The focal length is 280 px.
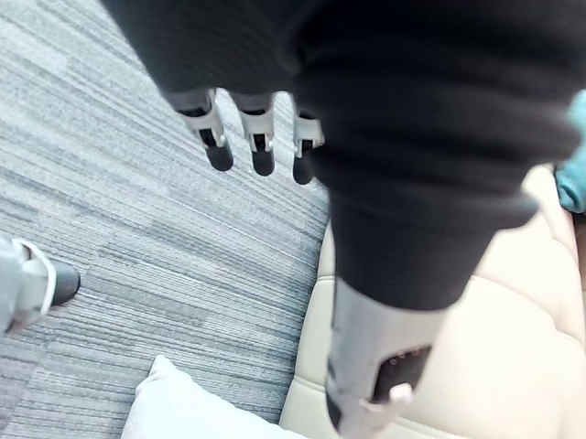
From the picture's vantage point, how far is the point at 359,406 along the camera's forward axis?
83 millimetres

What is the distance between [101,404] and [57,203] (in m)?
0.345

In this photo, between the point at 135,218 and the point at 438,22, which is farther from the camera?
the point at 135,218

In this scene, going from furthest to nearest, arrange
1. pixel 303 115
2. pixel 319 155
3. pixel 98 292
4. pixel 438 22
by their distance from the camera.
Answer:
pixel 98 292 → pixel 303 115 → pixel 319 155 → pixel 438 22

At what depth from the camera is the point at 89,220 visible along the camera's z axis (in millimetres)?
474

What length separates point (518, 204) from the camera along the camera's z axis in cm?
6.0

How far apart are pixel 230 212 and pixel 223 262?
4.52 inches

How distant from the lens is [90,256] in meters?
0.472

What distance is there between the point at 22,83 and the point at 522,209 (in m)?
0.639

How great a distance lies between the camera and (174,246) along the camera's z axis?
0.555 m

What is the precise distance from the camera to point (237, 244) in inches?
25.04

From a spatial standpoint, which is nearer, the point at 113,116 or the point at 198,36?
the point at 198,36

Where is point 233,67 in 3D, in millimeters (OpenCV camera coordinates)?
(-19, -45, 78)

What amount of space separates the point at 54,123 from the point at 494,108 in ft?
1.995

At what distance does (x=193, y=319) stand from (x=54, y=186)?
33.4 centimetres

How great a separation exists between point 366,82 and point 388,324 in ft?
0.178

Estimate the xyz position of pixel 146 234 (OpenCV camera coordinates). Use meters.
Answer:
(-0.293, 0.012, 0.527)

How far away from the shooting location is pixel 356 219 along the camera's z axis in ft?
0.200

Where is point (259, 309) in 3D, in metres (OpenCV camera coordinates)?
(-0.093, 0.187, 0.635)

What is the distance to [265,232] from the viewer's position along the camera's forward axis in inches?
26.23

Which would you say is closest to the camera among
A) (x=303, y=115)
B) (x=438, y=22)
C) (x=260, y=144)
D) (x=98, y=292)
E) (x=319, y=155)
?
(x=438, y=22)

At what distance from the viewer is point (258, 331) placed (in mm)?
624
